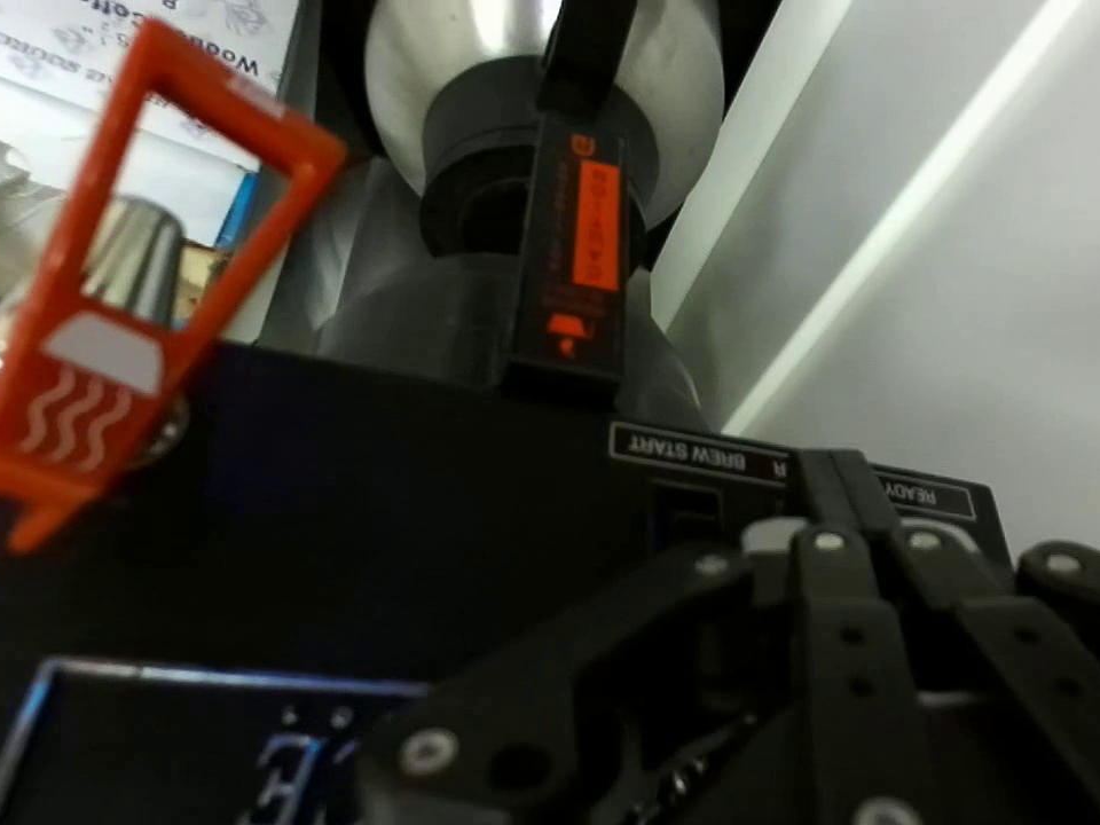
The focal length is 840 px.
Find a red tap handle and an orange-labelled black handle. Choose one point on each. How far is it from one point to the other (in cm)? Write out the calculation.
Red tap handle: pixel (93, 395), depth ≈ 9.7 cm
Orange-labelled black handle: pixel (570, 252), depth ≈ 19.0 cm
Gap in the image plane ≈ 5.6 cm
Depth gap = 19.0 − 9.7 = 9.3 cm
Total distance = √(gap in the image plane² + depth gap²) = √(5.6² + 9.3²) = 10.9 cm
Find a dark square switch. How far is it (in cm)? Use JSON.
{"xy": [685, 512], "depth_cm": 16.9}
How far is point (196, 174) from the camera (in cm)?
45.3
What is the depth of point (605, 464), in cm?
16.9
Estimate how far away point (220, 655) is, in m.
0.12
